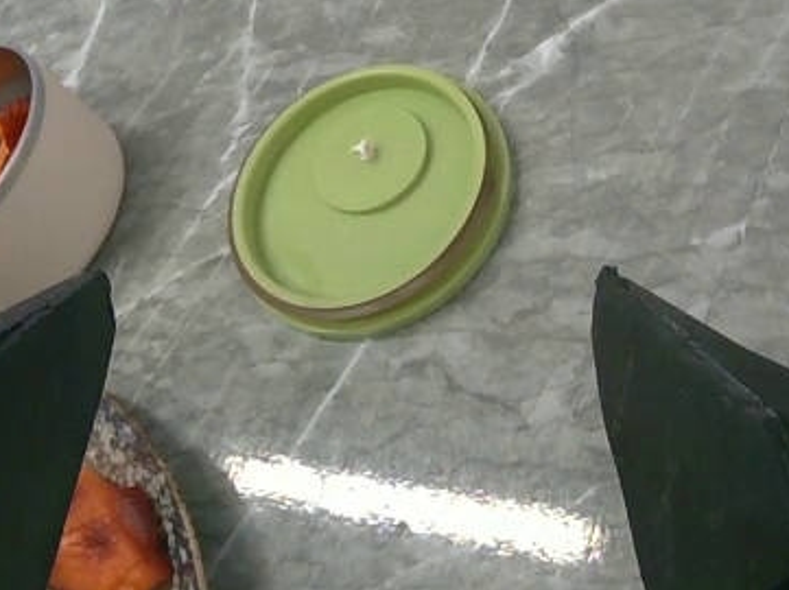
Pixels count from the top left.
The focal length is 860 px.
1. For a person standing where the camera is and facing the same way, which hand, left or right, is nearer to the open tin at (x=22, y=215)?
left
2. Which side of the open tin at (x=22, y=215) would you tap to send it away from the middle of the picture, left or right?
right
